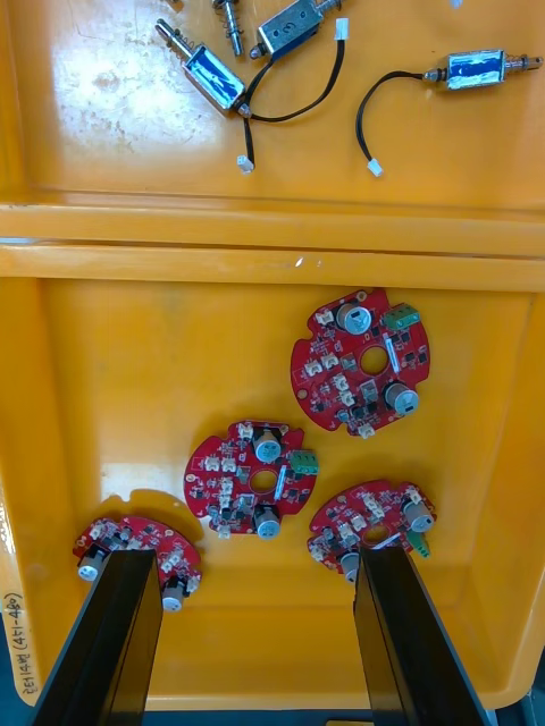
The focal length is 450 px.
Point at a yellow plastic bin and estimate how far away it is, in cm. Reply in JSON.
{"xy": [159, 273], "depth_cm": 20.1}
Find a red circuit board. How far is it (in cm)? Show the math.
Position in the image: (371, 515)
Edges: (308, 541), (431, 503)
Size in pixels = √((431 - 308)² + (541 - 503)²) = 129 px
Real size ≈ 9.0 cm
Depth = focal length · real size / size in pixels = 450 · 9.0 / 129 = 31.4 cm
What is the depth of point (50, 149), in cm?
24.1
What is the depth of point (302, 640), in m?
0.334
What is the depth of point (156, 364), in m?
0.282
